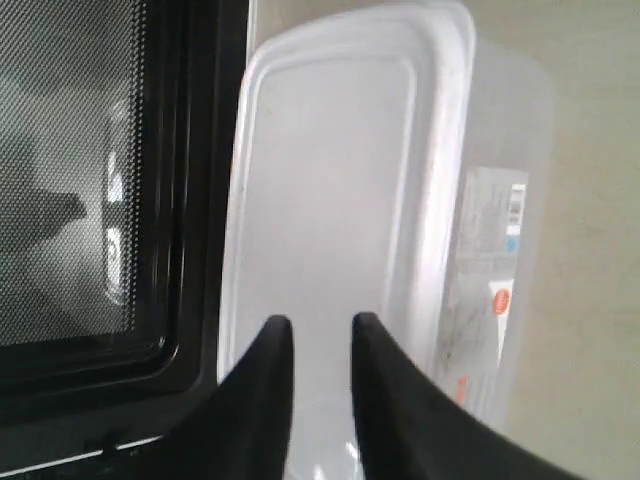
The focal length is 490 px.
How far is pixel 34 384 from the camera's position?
11.84 inches

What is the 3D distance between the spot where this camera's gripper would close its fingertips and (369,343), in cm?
2.4

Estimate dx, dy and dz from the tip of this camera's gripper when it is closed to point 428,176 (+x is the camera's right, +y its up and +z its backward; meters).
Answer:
(0.031, 0.046, -0.024)

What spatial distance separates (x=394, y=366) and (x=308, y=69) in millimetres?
138

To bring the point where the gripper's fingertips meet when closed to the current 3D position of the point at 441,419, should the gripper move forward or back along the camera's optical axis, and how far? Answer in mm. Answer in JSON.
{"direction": "back", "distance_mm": 46}

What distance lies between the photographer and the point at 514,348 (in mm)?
188

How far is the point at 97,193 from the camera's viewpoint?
12.51 inches

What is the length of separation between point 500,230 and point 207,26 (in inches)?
9.67

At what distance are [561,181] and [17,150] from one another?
293 mm

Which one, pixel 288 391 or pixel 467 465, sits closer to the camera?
pixel 467 465

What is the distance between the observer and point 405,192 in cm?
15.2

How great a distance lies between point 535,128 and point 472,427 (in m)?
0.143

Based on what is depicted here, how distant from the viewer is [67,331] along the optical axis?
0.317 m

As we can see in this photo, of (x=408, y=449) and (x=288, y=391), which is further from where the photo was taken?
(x=288, y=391)

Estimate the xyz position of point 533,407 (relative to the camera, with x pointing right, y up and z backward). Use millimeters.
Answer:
(78, -69, -181)

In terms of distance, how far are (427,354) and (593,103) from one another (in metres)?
0.102

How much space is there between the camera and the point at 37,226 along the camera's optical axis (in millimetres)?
305

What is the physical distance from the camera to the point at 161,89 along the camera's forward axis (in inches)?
12.78

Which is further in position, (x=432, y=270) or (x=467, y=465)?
(x=432, y=270)

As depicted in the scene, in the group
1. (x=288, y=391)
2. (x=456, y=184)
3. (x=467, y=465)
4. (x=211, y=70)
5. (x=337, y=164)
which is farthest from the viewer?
(x=211, y=70)

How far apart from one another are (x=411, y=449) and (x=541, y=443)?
14.0 cm

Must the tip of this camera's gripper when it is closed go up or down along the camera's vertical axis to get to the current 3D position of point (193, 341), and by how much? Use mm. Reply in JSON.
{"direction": "down", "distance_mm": 51}

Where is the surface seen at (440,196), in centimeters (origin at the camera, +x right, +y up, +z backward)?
(3.5, 0.6, -14.2)

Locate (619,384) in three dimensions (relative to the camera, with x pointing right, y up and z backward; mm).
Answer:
(95, -52, -157)

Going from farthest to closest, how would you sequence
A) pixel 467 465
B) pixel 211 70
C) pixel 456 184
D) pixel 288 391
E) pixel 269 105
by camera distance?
pixel 211 70
pixel 269 105
pixel 456 184
pixel 288 391
pixel 467 465

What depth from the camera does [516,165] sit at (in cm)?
18.7

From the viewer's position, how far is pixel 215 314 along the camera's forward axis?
13.59 inches
